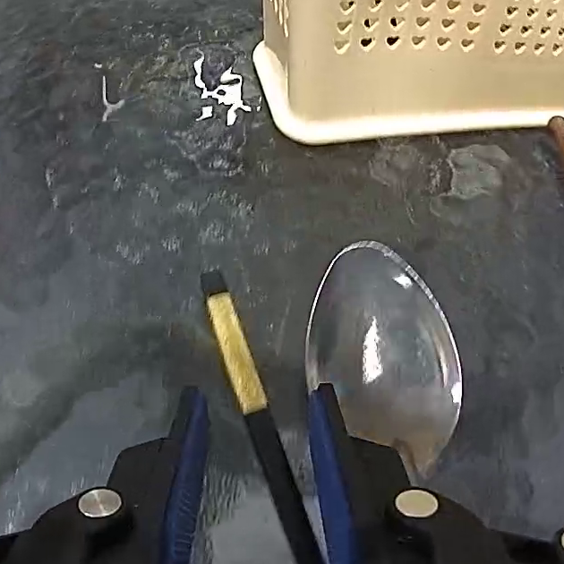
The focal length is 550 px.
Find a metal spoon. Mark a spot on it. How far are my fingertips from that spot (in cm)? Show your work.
Where the fingertips would meet: pixel (260, 402), depth ≈ 13.1 cm
Metal spoon: pixel (379, 334), depth ≈ 12.5 cm
Ahead = object depth - fingertip depth = 12.5 - 13.1 = -0.6 cm
Right of the fingertips ≈ 2.8 cm
Down from the fingertips ≈ -1.7 cm
Straight-line distance = sqrt(ahead^2 + right^2 + down^2) = sqrt((-0.6)^2 + 2.8^2 + (-1.7)^2) = 3.3 cm
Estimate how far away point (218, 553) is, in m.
0.112
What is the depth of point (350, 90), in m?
0.171
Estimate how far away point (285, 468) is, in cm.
12.4
